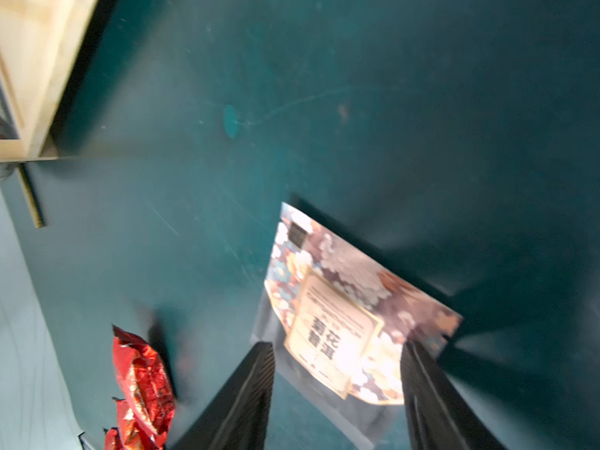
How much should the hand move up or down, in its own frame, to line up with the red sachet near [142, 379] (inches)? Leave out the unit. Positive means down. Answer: +4.9
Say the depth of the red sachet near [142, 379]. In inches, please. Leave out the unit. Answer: 8.5
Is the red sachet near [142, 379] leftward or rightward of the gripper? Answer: left
